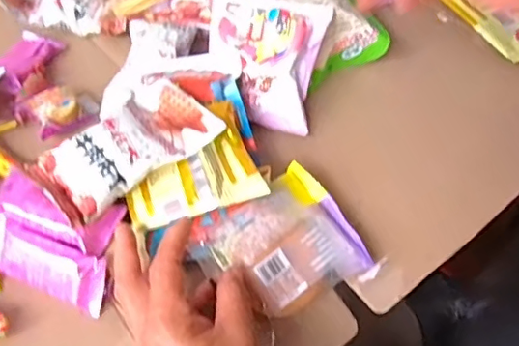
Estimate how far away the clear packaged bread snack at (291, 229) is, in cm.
41.6
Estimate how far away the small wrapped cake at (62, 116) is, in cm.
52.0
